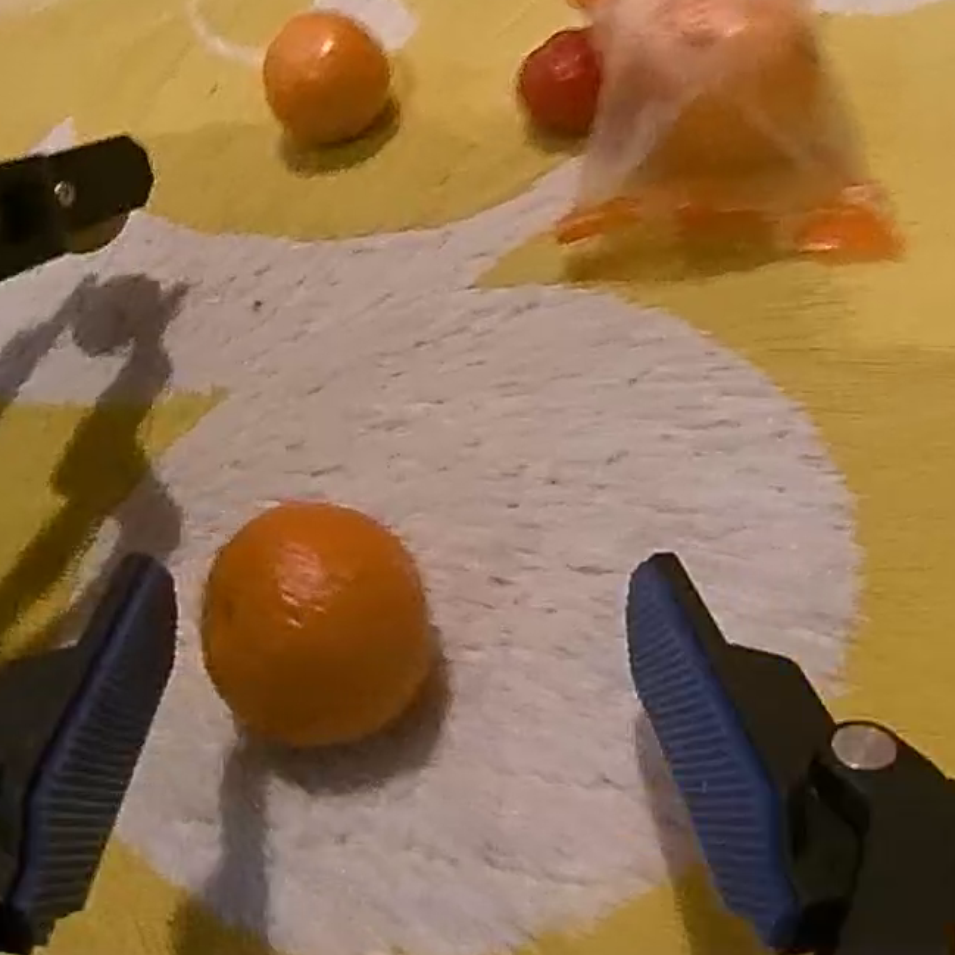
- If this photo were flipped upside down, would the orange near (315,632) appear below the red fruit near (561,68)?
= no
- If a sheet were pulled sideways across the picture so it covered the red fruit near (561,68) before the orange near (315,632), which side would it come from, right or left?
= right
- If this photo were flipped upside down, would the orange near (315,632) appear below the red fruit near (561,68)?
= no
